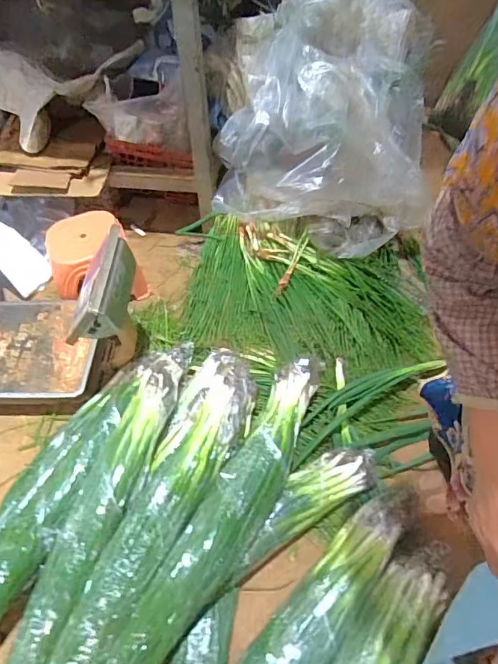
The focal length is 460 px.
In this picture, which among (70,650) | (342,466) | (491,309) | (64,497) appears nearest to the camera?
(491,309)

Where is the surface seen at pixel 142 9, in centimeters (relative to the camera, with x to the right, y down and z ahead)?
(-29.2, -88.7, 118.7)

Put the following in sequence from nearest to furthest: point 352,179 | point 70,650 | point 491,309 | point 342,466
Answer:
1. point 491,309
2. point 70,650
3. point 342,466
4. point 352,179

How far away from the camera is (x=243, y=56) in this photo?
47.98 inches

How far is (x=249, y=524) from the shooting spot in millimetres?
888

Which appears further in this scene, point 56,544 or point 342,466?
point 342,466

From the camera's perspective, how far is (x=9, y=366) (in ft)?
3.718

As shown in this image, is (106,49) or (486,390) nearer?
(486,390)

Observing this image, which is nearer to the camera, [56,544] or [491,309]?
[491,309]

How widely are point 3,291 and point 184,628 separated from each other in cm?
101.6

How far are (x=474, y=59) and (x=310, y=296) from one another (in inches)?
43.79

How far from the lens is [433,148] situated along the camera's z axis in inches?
66.23

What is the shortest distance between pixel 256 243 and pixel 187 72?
1.606ft

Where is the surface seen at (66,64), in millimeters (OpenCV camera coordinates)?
(-697, -1020, 1648)

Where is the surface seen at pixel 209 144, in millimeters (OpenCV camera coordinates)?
(-124, -579, 1370)

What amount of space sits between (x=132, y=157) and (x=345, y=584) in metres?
1.213

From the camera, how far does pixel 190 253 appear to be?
1458 mm

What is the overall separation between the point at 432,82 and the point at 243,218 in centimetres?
112.0

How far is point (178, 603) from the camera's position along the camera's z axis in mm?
821

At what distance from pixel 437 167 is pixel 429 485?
1.141 metres

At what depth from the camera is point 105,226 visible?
1290 millimetres

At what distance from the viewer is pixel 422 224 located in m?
1.289

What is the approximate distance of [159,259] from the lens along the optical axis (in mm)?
1452
